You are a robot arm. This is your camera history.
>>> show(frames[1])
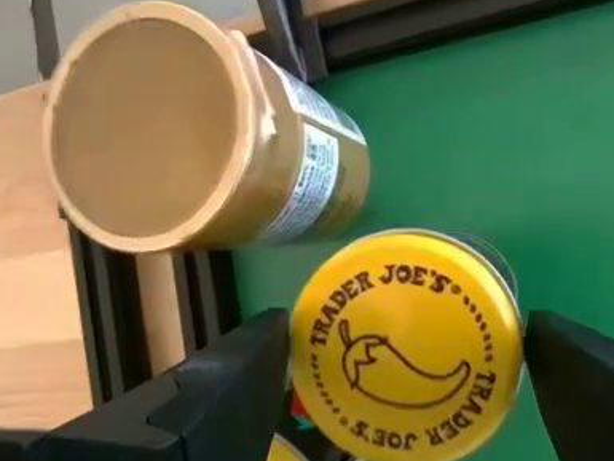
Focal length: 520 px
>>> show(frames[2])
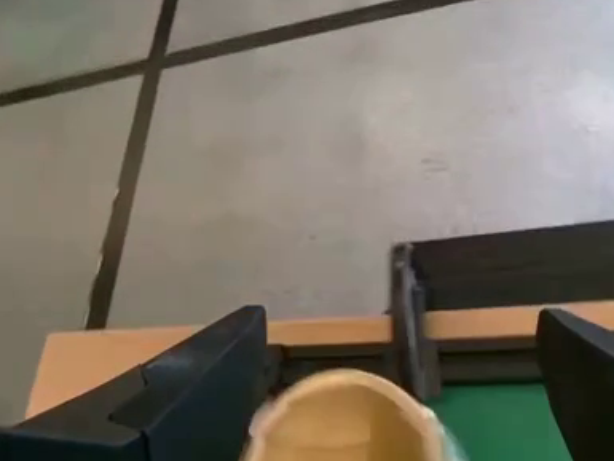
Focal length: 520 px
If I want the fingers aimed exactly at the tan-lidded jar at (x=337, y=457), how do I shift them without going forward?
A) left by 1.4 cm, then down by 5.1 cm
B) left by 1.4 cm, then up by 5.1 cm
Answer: A) left by 1.4 cm, then down by 5.1 cm
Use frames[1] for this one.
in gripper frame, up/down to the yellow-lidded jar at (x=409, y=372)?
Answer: Down by 0.1 cm
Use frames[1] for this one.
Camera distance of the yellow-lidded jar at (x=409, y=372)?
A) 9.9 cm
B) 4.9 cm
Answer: A) 9.9 cm
